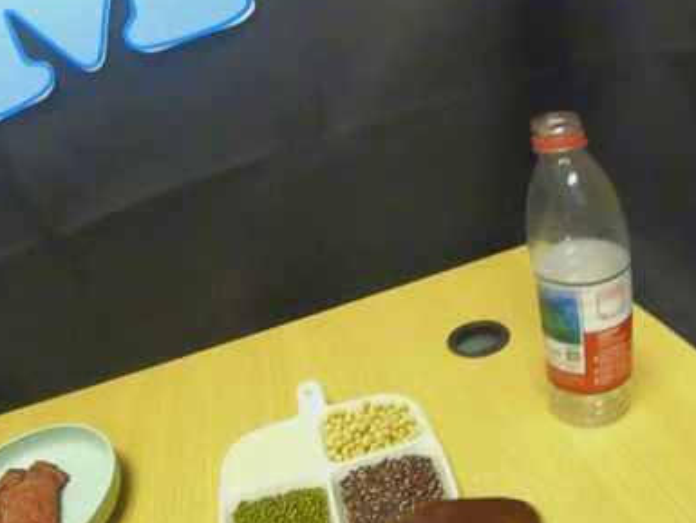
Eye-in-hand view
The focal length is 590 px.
The spot at pixel (445, 131) — depth? Round it. Spell it out.
Answer:
Sixty-two centimetres.
Between the spot at pixel (232, 301) and the spot at pixel (344, 160), what's the distance? Round it. Spell it out.
Answer:
Twenty-two centimetres.
Depth reading at the spot at pixel (122, 31)? Round it. Spell it out.
Answer:
Fifty-four centimetres.
